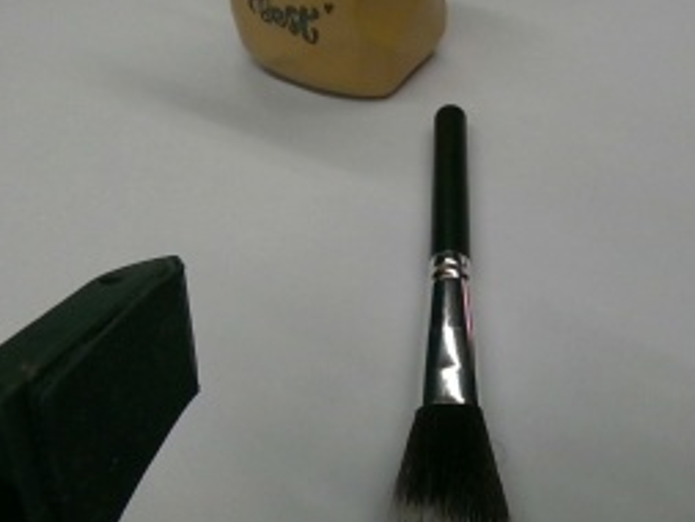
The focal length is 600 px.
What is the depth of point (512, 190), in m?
0.199
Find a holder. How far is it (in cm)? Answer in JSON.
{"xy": [336, 15], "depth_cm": 20.5}
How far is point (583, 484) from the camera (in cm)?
13.4
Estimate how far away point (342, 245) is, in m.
0.183
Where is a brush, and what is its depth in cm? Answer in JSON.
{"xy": [446, 322], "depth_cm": 15.2}
